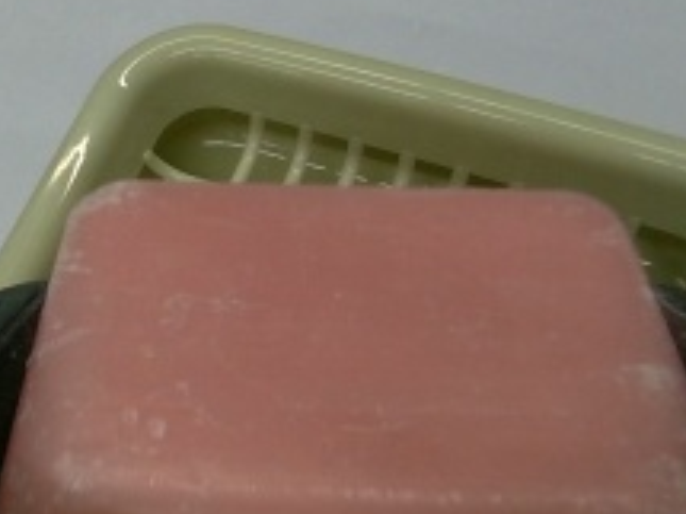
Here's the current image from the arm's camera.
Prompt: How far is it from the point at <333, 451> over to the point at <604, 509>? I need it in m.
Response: 0.026 m

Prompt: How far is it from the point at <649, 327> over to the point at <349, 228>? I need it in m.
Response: 0.035 m

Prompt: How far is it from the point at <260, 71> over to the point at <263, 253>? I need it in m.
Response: 0.056 m

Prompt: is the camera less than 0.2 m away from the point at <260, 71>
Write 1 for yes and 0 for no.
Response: 1

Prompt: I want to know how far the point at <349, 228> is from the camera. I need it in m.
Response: 0.083 m

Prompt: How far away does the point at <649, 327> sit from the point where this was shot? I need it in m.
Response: 0.079 m

